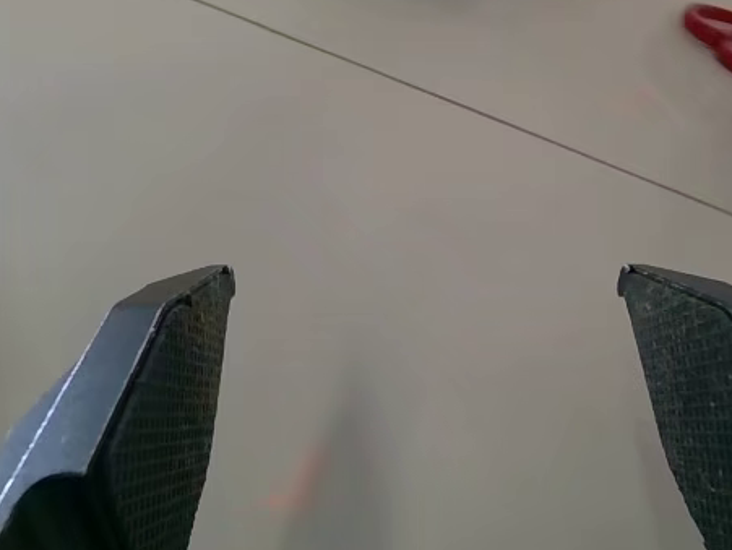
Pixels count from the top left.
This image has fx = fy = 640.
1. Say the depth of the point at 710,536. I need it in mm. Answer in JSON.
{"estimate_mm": 77}
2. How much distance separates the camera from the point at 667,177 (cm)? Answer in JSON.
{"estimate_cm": 27.6}
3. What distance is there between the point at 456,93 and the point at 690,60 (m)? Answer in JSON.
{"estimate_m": 0.200}
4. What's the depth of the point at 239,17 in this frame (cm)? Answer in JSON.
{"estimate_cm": 29.6}
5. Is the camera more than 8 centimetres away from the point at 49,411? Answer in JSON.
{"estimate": false}
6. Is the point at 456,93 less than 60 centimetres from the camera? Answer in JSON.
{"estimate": true}
